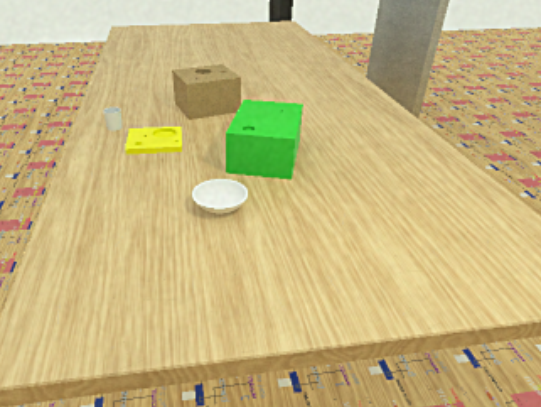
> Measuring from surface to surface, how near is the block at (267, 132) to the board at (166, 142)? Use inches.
approx. 3.8 inches
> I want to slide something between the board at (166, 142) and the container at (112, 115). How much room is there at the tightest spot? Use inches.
approx. 1.3 inches
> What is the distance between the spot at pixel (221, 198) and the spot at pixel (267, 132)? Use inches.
approx. 5.1 inches
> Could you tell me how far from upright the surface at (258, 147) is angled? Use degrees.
approx. 0 degrees
